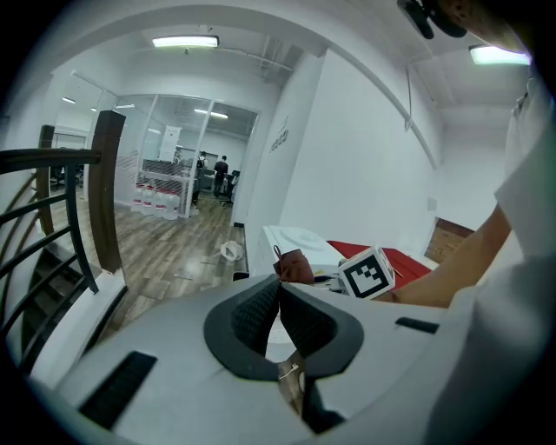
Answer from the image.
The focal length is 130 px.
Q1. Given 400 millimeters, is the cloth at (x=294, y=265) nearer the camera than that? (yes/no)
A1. Yes

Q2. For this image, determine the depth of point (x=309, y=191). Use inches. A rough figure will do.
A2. ~30 inches

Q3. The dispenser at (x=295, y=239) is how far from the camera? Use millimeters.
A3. ~438 millimeters

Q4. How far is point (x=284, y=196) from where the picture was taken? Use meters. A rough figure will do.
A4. ~0.75 meters

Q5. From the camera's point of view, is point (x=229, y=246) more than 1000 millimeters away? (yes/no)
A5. Yes

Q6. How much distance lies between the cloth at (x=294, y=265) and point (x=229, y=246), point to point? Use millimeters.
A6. ~1686 millimeters

